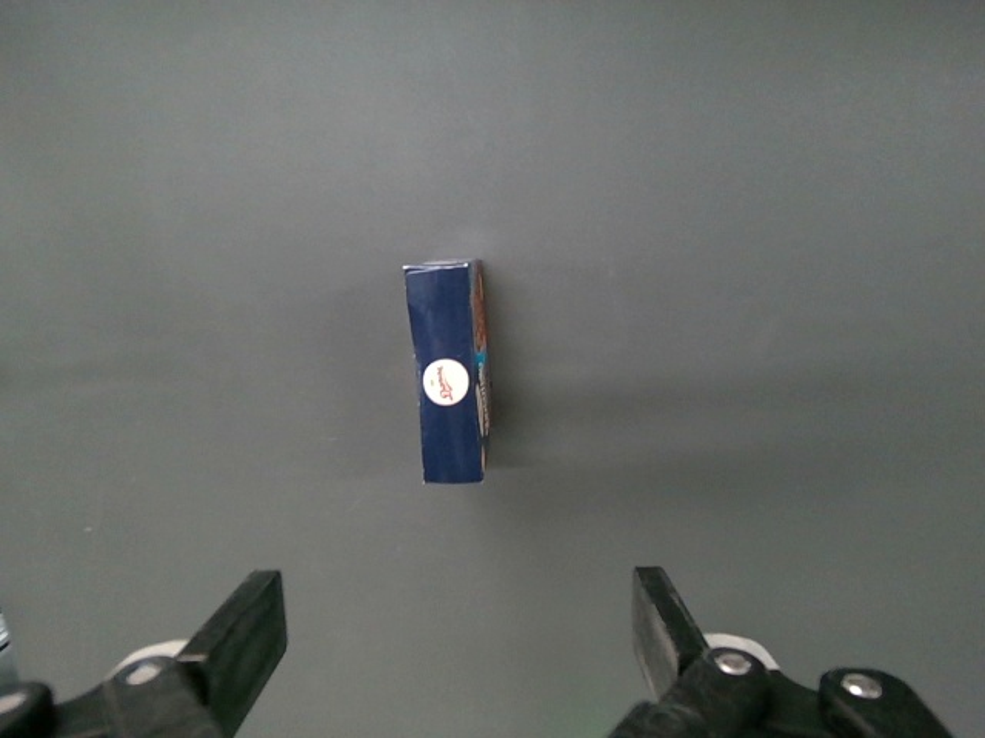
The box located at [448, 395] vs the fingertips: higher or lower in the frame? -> Higher.
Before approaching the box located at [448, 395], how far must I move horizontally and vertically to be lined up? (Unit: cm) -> 1.9 cm left, 0.0 cm up.
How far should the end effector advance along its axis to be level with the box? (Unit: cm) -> 23.9 cm.
